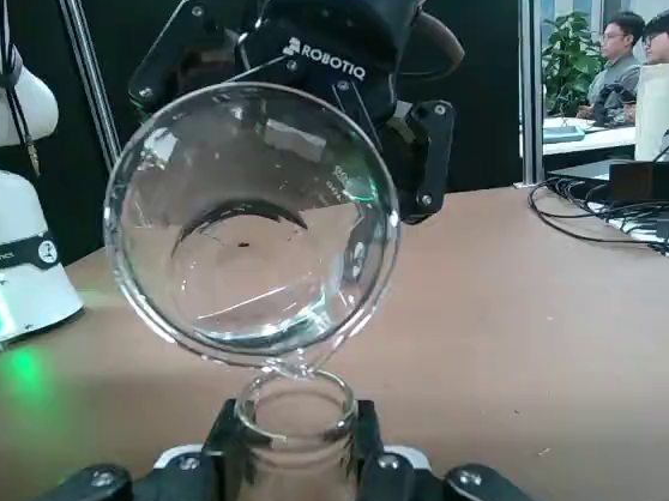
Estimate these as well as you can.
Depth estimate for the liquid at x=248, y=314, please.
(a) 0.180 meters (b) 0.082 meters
a
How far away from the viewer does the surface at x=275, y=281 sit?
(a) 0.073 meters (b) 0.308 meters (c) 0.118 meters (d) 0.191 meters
d
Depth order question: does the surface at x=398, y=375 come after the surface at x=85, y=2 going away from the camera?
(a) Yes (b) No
b
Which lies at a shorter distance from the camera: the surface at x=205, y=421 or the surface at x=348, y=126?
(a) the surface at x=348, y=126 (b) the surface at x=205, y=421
a
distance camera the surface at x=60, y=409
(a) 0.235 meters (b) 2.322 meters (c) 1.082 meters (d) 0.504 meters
d
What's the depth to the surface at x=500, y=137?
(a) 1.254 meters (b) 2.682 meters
a
